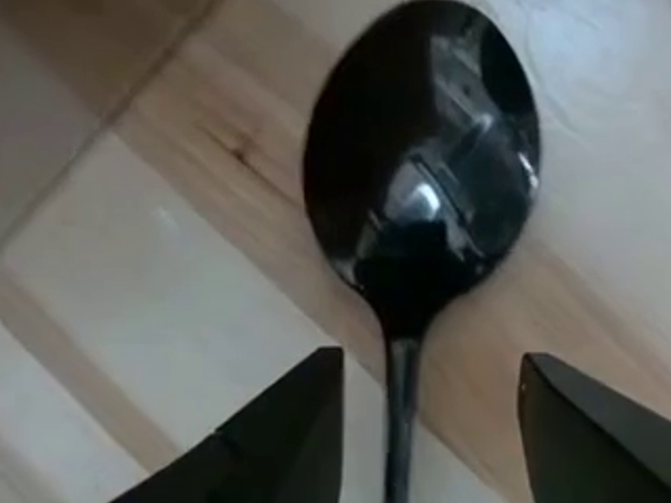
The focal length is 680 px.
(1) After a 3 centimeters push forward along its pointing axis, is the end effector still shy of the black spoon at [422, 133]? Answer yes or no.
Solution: no
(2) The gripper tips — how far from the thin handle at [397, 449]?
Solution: 0.018 meters
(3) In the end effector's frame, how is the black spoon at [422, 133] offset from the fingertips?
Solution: left: 0.002 meters, up: 0.036 meters and forward: 0.019 meters
